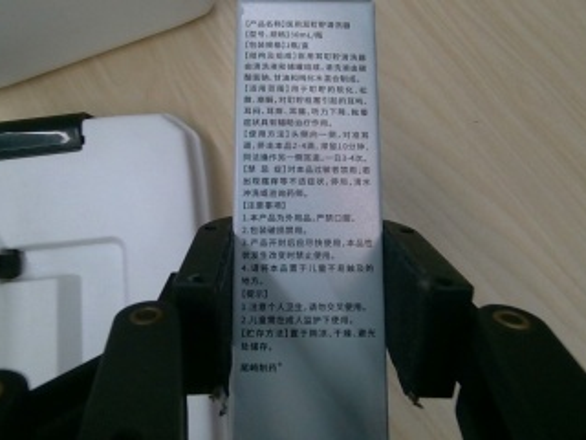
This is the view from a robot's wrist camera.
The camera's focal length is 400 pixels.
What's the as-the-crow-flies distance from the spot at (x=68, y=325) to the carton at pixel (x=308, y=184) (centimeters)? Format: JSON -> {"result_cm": 14.7}
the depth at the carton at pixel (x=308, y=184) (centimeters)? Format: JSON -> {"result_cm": 8.1}
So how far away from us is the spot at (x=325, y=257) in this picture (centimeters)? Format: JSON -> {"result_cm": 7.9}
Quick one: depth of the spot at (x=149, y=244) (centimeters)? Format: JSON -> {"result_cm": 17.9}
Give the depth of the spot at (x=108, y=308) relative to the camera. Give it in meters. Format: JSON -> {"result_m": 0.176}
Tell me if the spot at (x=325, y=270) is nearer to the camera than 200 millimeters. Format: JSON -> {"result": true}
